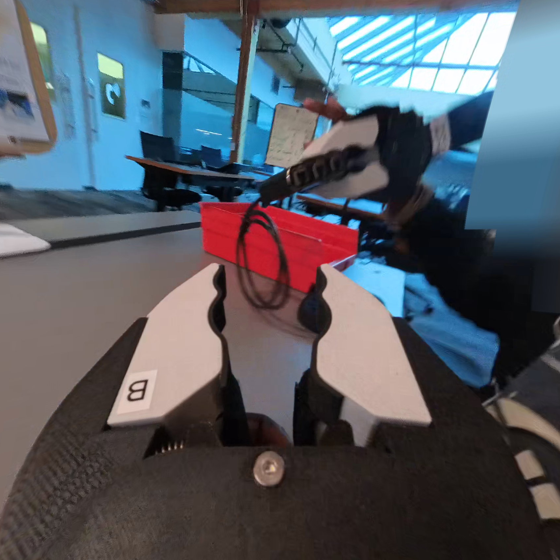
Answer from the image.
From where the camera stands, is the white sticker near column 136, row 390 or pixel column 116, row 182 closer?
the white sticker near column 136, row 390
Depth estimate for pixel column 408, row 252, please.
around 404 millimeters
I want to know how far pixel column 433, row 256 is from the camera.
around 382 millimeters
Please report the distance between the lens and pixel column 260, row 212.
around 425 millimeters
